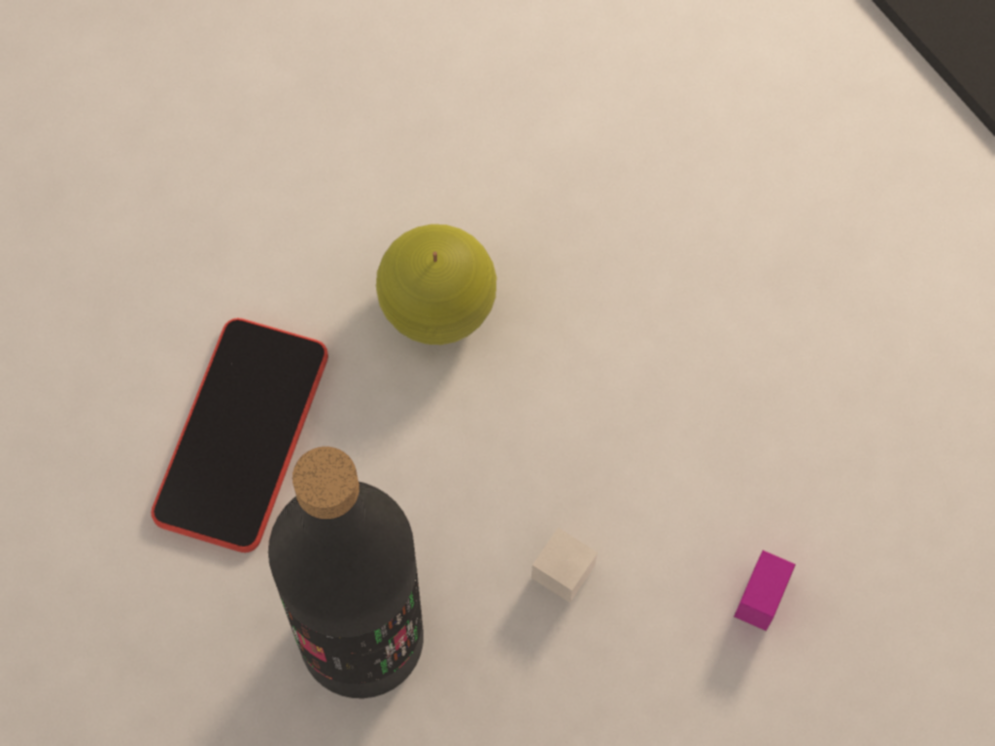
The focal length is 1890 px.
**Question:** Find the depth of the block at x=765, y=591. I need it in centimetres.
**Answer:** 113.2 centimeters.

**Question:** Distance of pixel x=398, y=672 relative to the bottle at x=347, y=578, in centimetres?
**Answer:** 18.7 centimeters.

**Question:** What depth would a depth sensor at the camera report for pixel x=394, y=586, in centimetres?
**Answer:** 96.7 centimeters.

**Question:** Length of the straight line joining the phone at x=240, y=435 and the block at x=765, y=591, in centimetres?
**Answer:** 34.1 centimeters.

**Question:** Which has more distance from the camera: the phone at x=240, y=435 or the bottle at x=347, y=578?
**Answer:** The phone.

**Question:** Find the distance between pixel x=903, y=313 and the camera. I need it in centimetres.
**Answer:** 123.7 centimeters.

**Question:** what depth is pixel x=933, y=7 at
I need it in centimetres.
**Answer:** 131.2 centimeters.

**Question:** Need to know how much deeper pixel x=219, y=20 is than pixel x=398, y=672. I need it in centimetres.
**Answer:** 20.3 centimeters.

